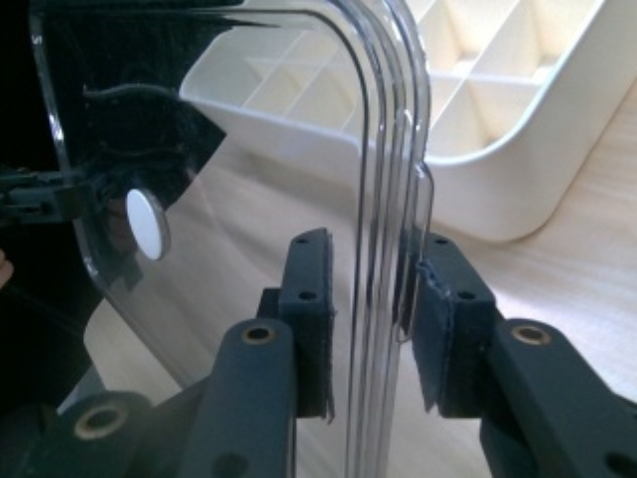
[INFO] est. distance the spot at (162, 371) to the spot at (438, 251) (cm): 27.3
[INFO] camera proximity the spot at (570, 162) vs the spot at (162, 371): spot at (570, 162)
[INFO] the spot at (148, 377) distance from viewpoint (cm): 31.7
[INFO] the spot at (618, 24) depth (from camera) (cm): 17.0
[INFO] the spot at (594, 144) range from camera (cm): 20.9
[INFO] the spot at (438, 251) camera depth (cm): 9.5
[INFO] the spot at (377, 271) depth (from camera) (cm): 9.1
